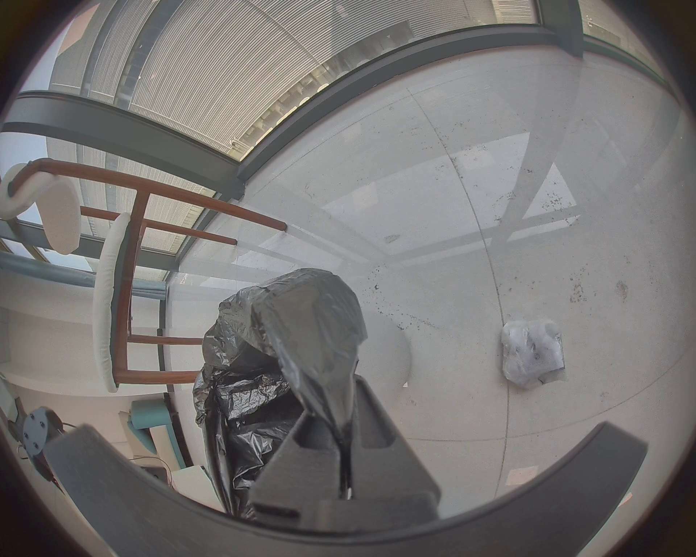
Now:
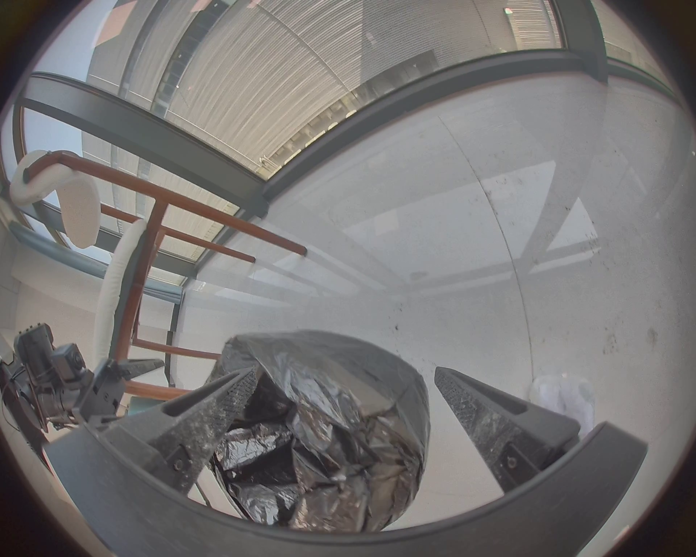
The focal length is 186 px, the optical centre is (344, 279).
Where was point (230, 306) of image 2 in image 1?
[216, 294]
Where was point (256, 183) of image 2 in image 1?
[229, 165]
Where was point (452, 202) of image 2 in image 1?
[426, 173]
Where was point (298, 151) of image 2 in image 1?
[269, 129]
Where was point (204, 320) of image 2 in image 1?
[192, 311]
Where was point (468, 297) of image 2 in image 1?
[445, 262]
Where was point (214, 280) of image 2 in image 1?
[198, 270]
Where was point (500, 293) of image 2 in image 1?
[475, 257]
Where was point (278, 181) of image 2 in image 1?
[252, 162]
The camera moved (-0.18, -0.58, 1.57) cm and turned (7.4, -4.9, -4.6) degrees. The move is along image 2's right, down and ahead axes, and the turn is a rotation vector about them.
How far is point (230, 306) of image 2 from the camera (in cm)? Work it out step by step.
In image 1: (216, 294)
Lens distortion: too large to triangulate
Depth ~ 78.5 cm
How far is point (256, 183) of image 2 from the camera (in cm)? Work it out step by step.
In image 1: (229, 165)
Lens distortion: too large to triangulate
Depth ~ 72.6 cm
